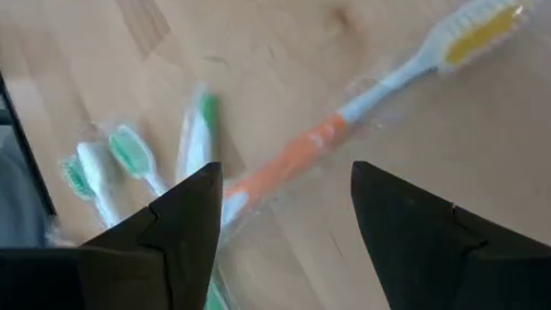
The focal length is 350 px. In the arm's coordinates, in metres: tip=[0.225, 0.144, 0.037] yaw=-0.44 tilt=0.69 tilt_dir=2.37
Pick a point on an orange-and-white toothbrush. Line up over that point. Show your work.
Orange-and-white toothbrush: at (370, 104)
Where the gripper would land: (329, 155)
Error right in the picture ≈ 0.013 m
Error up in the picture ≈ 0.021 m
Picture right, in the arm's axes = (cos(yaw), sin(yaw)) = (cos(-0.44), sin(-0.44)) = (0.905, -0.426)
Picture up, in the arm's axes = (-sin(yaw), cos(yaw)) = (0.426, 0.905)
Move = error right · picture right + error up · picture up = 0.013 · (0.905, -0.426) + 0.021 · (0.426, 0.905) = (0.021, 0.013) m
New position = tip + move = (0.225, 0.144) + (0.021, 0.013) = (0.246, 0.157) m
Length of the move = √(0.021² + 0.013²) = 0.025 m
Lined up before the move (within 0.02 m)? 0.025 ≥ 0.02, so no
